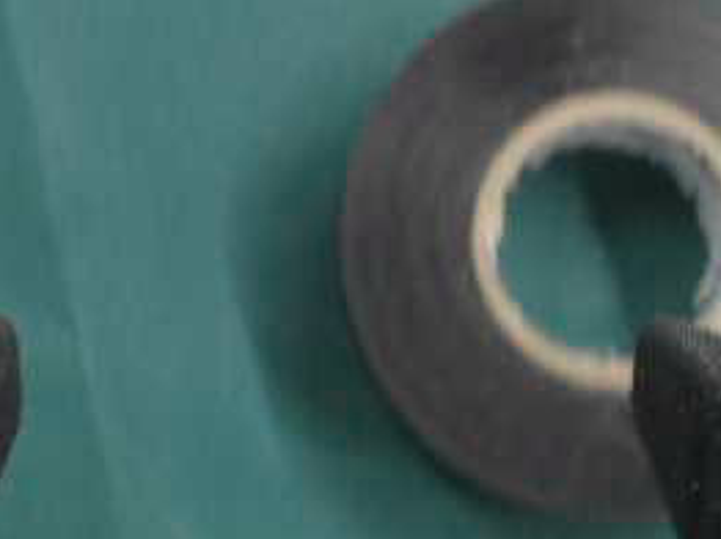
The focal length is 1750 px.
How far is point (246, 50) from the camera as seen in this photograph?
0.793ft

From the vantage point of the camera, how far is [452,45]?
22.3cm

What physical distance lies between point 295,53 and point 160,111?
0.020 m

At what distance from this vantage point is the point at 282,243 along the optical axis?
0.783ft

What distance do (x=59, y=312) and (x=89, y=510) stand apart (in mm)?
27

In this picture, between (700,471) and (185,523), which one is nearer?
(700,471)

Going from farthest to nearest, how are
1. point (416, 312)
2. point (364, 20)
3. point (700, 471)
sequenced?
point (364, 20), point (416, 312), point (700, 471)

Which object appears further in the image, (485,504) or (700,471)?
(485,504)

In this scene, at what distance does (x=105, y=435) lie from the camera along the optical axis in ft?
0.768

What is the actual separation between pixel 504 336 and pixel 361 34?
1.98 inches

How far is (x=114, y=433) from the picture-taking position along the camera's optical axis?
0.769ft

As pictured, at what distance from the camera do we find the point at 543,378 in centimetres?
21.9

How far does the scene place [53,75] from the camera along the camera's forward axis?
0.788ft

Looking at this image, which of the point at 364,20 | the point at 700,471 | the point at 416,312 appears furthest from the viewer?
the point at 364,20

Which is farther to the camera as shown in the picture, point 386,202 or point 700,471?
point 386,202

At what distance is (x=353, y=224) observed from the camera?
0.221 meters

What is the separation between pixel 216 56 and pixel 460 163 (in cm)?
4.1

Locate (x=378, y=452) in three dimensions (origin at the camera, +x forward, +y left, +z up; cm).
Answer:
(23.6, -0.2, -2.5)

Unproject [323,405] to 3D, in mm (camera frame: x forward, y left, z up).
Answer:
(236, 5, -18)

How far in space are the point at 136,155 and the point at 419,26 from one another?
0.141ft

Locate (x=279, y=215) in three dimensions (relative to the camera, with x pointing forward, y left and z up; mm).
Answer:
(239, 11, 7)

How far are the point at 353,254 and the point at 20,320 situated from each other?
0.048 meters

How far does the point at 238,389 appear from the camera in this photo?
23.6 centimetres
